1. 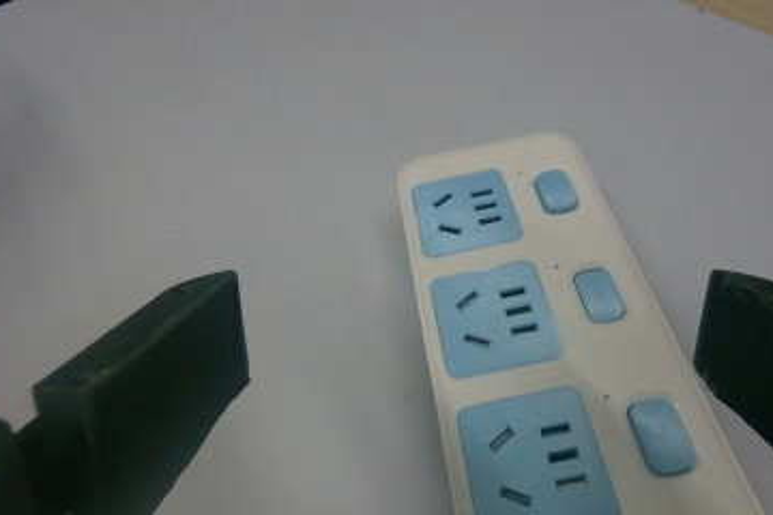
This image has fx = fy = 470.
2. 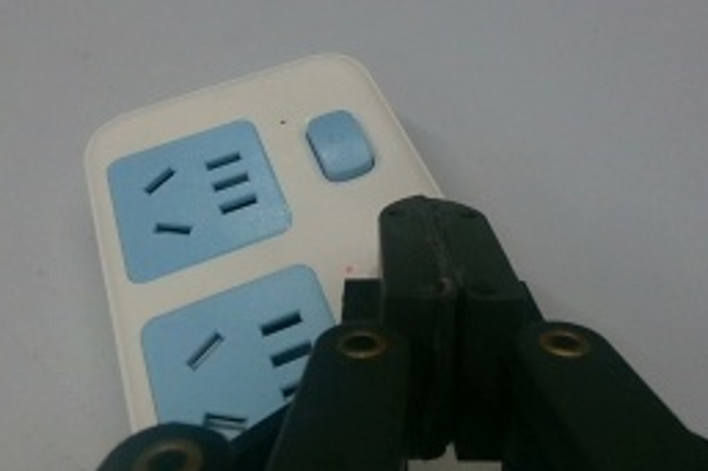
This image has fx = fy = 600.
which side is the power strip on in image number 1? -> right
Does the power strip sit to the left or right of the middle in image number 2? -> left
